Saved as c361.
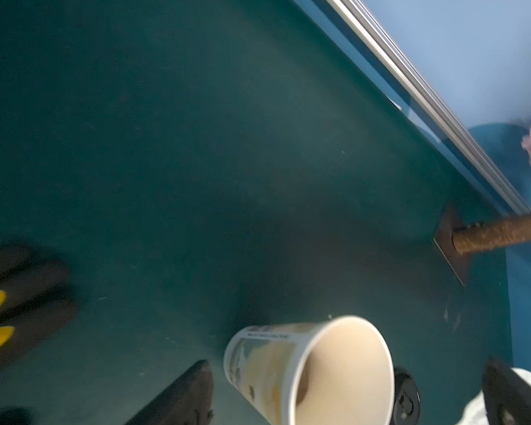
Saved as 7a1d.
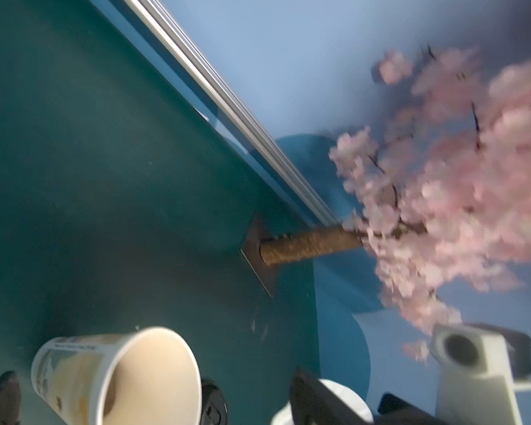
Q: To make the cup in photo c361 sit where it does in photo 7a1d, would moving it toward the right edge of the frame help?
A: No.
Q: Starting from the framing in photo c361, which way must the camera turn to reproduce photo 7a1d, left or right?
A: Right.
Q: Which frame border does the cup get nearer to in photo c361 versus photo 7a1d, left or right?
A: Right.
